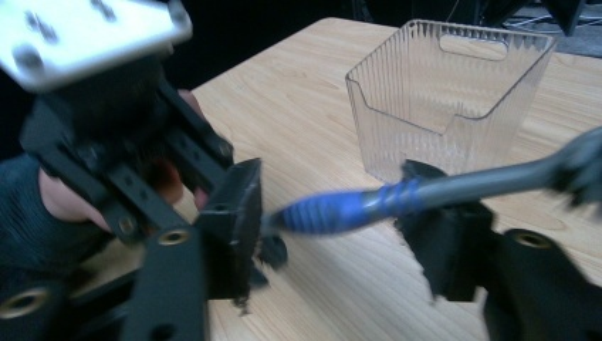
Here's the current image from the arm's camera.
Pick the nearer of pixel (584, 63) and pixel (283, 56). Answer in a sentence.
Of pixel (584, 63) and pixel (283, 56), the camera is closer to pixel (584, 63).
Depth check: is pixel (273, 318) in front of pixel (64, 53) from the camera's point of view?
No.
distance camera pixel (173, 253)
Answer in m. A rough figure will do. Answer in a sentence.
From the lens, pixel (173, 253) is about 0.06 metres away.
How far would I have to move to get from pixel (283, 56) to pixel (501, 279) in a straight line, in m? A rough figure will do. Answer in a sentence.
The direct distance between pixel (283, 56) and pixel (501, 279) works out to 0.55 metres.
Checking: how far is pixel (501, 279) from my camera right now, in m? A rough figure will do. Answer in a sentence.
Seen from the camera, pixel (501, 279) lies at a depth of 0.06 metres.
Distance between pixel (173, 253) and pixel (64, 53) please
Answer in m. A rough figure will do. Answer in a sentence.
distance from pixel (173, 253) to pixel (64, 53) is roughly 0.08 metres
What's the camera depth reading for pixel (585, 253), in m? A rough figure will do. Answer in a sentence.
From the lens, pixel (585, 253) is about 0.21 metres away.
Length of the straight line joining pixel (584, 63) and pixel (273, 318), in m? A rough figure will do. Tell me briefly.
Straight-line distance, pixel (584, 63) to pixel (273, 318): 0.44 metres.
